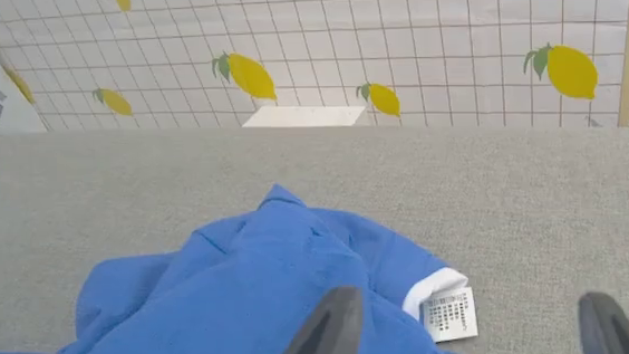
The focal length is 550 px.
the spot at pixel (425, 315) camera depth ... 11.0in
the spot at pixel (153, 87) or the spot at pixel (52, 187) farther away ... the spot at pixel (153, 87)
camera depth of the spot at pixel (328, 61) ... 40.6in
depth at the spot at pixel (242, 13) ... 41.4in
camera-to-spot at pixel (476, 130) distance ... 17.8in
the spot at pixel (522, 164) camera depth ... 15.2in
